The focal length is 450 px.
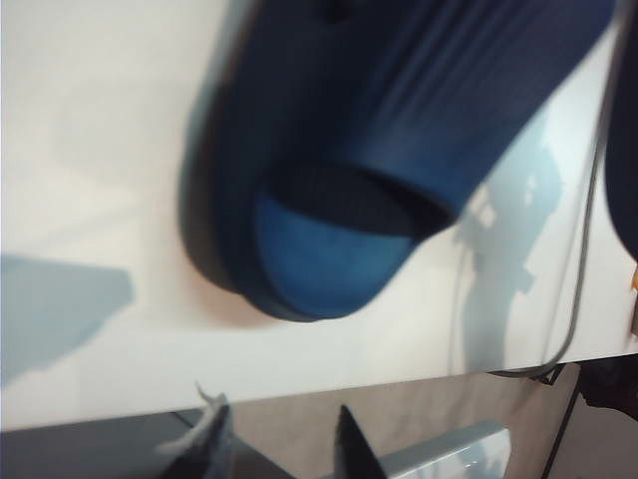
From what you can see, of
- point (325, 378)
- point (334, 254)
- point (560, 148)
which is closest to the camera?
point (334, 254)

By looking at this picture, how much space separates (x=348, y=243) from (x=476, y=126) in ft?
0.197

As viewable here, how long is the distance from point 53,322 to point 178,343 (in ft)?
0.133

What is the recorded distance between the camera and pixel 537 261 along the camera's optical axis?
1.315 feet

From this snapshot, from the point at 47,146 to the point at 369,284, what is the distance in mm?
116

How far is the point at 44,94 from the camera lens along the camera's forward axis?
107mm

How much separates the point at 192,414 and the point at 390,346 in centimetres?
12.3

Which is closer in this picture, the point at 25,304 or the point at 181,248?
the point at 25,304

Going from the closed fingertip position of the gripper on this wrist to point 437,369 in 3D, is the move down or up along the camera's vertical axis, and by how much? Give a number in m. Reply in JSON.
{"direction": "down", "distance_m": 0.051}

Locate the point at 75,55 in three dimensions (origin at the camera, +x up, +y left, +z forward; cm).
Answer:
(4.5, 6.1, 11.0)

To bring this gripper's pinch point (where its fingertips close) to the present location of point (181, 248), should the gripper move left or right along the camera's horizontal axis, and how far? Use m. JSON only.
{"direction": "left", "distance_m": 0.037}

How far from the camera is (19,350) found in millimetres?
118

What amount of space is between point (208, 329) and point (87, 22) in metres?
0.100

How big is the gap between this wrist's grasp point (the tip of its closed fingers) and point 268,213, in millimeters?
62

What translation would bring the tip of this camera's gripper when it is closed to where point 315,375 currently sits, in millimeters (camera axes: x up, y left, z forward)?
(-25, -4, 118)

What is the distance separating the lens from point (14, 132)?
105mm

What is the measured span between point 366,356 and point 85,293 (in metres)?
0.151

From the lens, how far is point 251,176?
12.8cm

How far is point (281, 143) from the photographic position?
0.408 feet

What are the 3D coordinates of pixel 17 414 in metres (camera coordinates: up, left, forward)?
(-0.047, 0.084, 0.122)

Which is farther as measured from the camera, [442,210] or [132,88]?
[442,210]

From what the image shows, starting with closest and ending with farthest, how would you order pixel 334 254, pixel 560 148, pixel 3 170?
1. pixel 3 170
2. pixel 334 254
3. pixel 560 148

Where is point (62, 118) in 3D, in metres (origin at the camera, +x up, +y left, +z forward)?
(0.030, 0.065, 0.111)

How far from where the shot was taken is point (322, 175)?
0.501 ft

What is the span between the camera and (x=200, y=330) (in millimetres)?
158

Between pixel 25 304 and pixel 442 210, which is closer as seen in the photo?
pixel 25 304

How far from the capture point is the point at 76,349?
0.129 meters
